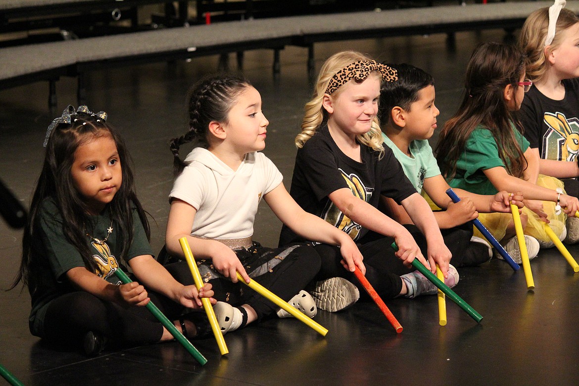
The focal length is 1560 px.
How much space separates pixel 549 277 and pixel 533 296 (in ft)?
1.10

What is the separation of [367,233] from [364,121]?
449 mm

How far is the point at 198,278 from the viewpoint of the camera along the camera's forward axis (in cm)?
359

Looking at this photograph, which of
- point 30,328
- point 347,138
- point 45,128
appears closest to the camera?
point 30,328

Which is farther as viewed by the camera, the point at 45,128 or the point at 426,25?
the point at 426,25

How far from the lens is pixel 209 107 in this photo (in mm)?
4216

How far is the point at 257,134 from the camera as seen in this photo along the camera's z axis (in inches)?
166

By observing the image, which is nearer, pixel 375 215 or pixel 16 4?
pixel 375 215

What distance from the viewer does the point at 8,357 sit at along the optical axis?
364 centimetres

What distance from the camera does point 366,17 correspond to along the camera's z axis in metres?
12.1

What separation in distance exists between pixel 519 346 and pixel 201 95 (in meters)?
1.14

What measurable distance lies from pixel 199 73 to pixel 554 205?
7155 mm

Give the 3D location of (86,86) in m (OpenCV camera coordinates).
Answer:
(-1.48, -0.78, 11.36)

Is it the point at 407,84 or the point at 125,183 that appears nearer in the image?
the point at 125,183

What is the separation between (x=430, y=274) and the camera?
13.2 feet

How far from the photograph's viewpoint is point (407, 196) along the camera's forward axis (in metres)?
4.60

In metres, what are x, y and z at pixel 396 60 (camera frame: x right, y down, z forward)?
(0.89, -1.10, 12.94)

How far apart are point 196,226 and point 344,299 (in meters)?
0.44

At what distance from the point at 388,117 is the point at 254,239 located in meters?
0.78

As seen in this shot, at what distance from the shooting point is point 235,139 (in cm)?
420

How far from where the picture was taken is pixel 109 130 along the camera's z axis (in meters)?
3.84

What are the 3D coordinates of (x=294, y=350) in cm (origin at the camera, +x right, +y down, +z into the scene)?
(1, 38, 372)

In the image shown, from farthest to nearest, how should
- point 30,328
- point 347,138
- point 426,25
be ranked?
point 426,25
point 347,138
point 30,328
